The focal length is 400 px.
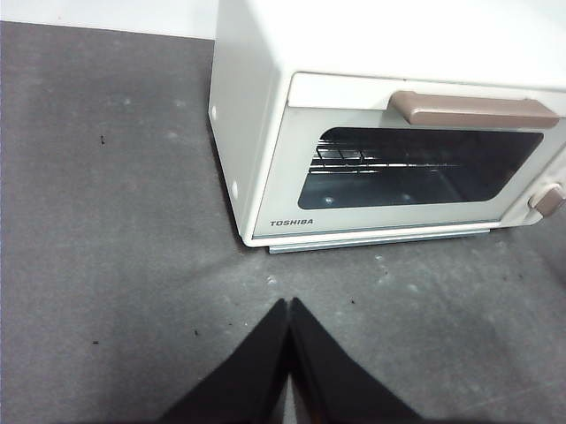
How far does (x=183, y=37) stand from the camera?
672 mm

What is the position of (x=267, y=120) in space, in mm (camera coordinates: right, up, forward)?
(-15, 62, 270)

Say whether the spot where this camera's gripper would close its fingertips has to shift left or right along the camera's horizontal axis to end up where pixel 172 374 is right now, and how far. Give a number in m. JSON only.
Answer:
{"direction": "left", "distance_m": 0.087}

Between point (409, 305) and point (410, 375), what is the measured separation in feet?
0.235

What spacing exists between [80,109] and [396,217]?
38.8 cm

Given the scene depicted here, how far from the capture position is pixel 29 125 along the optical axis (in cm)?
44.4

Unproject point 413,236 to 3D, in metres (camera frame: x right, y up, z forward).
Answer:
(0.134, -0.026, 0.435)

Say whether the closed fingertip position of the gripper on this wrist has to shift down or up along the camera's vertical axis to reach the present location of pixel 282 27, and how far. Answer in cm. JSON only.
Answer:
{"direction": "up", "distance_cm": 15.0}

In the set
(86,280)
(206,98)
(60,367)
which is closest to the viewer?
(60,367)

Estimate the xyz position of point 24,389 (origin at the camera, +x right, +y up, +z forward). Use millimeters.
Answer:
(-178, -119, 269)

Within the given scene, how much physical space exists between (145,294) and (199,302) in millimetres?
45

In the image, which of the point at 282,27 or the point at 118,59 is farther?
the point at 118,59

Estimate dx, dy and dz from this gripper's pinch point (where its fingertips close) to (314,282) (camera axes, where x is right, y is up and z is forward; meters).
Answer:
(0.023, -0.038, 0.264)

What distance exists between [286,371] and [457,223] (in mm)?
386

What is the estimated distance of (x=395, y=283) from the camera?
0.409 meters

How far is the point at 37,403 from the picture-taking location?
26.6 cm

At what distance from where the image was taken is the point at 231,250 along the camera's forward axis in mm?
390

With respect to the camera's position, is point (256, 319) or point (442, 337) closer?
point (256, 319)

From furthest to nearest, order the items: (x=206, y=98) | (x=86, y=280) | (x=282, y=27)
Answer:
(x=206, y=98) > (x=86, y=280) > (x=282, y=27)

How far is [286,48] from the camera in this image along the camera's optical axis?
0.805 feet

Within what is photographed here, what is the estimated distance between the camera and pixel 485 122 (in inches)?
10.99

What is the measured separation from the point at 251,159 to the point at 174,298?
0.136 meters

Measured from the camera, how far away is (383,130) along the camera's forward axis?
0.308m

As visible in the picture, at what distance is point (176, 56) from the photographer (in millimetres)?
624

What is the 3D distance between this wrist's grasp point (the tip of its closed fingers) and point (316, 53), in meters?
0.177

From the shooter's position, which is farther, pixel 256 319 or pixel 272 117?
pixel 256 319

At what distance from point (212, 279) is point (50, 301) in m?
0.126
